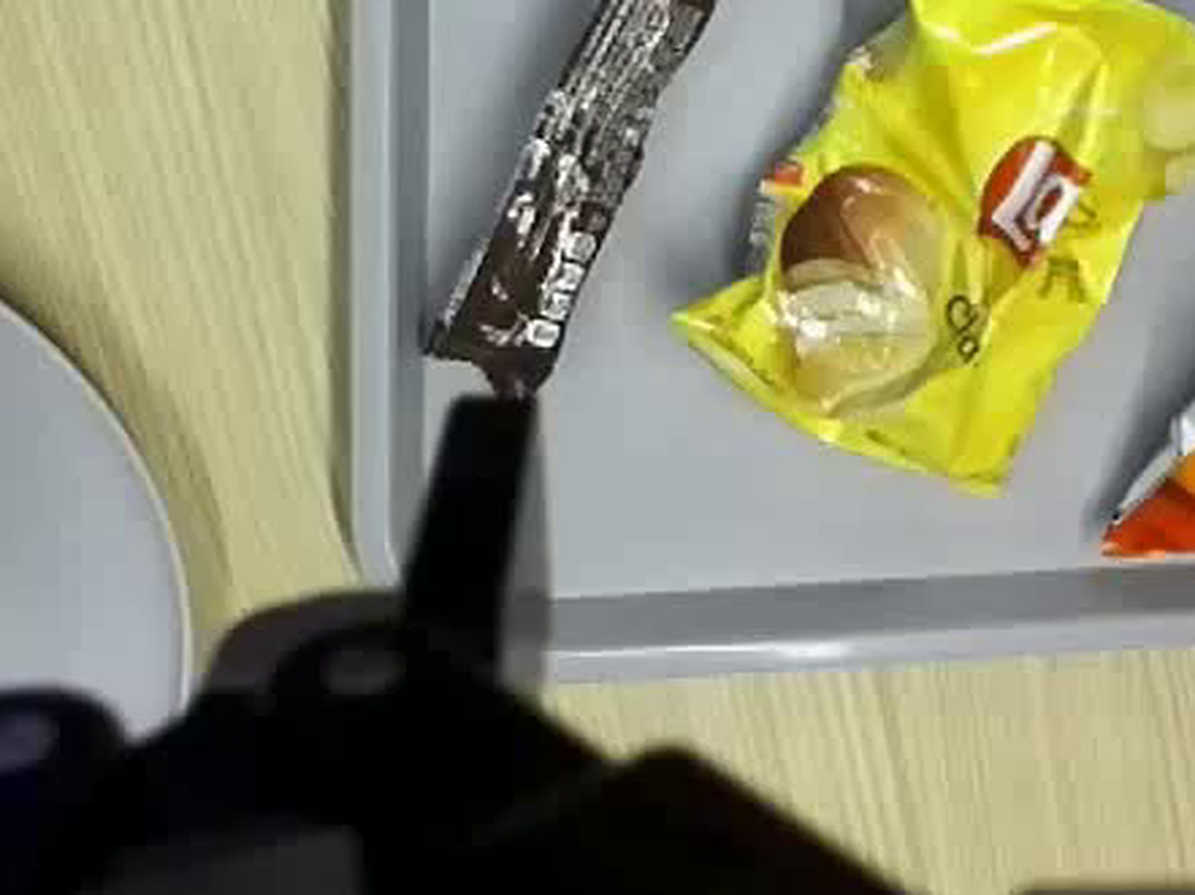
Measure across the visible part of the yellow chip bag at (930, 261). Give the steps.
True span ≈ 14.4 cm
Edges: (798, 428), (1137, 1)
Span in pixels = √((1137 - 798)² + (428 - 1)²) = 545 px
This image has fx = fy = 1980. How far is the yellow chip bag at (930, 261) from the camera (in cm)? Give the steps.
Distance = focal length · true span / span in pixels = 1980 · 14.4 / 545 = 52.3 cm
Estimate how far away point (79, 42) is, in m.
0.50
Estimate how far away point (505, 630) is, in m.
0.12
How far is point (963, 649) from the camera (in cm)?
59.4
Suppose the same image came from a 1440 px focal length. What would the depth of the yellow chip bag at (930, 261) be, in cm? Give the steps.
Distance = focal length · true span / span in pixels = 1440 · 14.4 / 545 = 38.0 cm
